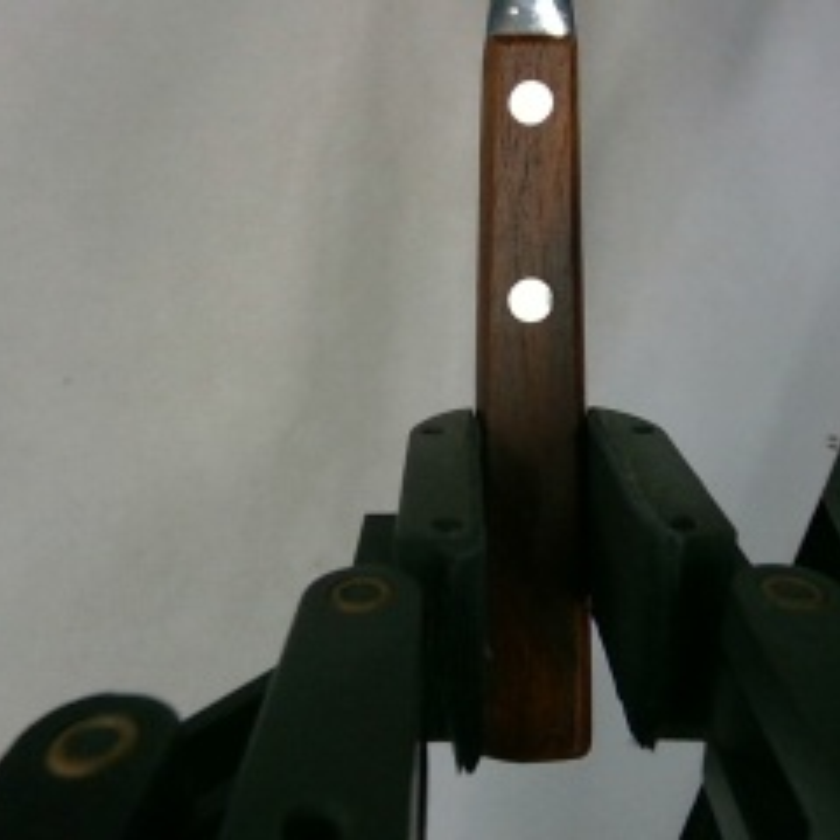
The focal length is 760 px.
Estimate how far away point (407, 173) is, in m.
0.145
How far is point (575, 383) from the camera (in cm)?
8.9
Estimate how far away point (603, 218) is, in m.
0.150
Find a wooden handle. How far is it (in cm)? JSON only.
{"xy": [537, 708], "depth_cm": 8.7}
